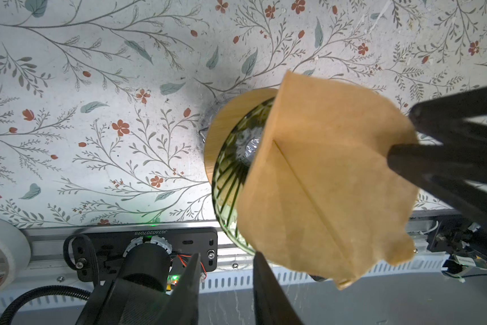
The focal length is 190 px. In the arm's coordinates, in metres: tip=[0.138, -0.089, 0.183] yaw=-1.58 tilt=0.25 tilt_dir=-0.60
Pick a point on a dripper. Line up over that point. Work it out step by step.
Dripper: at (220, 122)
Going straight down, the gripper lands at: (205, 160)
Offset right in the image: about 0.007 m
Offset up in the image: about 0.058 m
Image right, in the arm's axes = (cos(yaw), sin(yaw)) = (cos(-1.58), sin(-1.58)) = (-0.009, -1.000)
Image up, in the arm's axes = (-sin(yaw), cos(yaw)) = (1.000, -0.009)
Move = offset right * image right + offset up * image up = 0.007 * (-0.009, -1.000) + 0.058 * (1.000, -0.009) = (0.058, -0.008) m
New position = tip + move = (0.138, -0.089) + (0.058, -0.008) = (0.196, -0.097) m
Length of the move = sqrt(0.058^2 + (-0.008)^2) = 0.059 m
Lined up to begin with (within 0.02 m)? 0.059 >= 0.02, so no
